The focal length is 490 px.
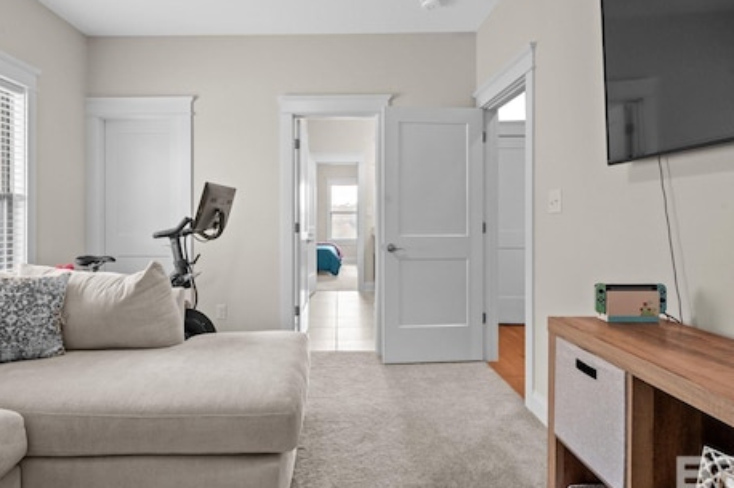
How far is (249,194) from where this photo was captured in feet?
13.1

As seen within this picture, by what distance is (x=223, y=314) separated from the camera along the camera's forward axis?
4.01 meters

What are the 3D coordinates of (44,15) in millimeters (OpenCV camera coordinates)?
(-2307, -1636, 3248)

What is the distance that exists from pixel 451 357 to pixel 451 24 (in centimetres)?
261

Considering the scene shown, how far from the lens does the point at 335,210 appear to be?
11.4 metres

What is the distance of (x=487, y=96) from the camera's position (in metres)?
3.74

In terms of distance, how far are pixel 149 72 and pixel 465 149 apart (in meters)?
2.66

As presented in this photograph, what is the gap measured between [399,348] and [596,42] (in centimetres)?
251

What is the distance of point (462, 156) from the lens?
3.96 m

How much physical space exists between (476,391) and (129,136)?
3.38 m

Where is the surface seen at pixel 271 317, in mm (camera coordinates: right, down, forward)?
(-803, 607, 4060)

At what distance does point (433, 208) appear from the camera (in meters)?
3.94

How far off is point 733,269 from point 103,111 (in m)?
4.16

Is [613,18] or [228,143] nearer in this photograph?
[613,18]

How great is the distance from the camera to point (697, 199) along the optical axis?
1671 mm

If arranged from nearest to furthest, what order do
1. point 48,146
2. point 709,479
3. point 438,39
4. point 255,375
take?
point 709,479 < point 255,375 < point 48,146 < point 438,39

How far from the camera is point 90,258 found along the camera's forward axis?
3.27 m

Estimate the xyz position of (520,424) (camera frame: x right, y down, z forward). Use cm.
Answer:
(83, 99, 284)

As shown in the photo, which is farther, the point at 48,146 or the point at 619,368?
the point at 48,146

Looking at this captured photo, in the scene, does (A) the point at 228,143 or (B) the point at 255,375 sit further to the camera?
(A) the point at 228,143

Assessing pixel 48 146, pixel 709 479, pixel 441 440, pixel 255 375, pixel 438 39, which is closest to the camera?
pixel 709 479

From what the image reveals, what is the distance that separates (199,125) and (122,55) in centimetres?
88

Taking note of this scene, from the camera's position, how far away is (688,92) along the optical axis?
1.56m
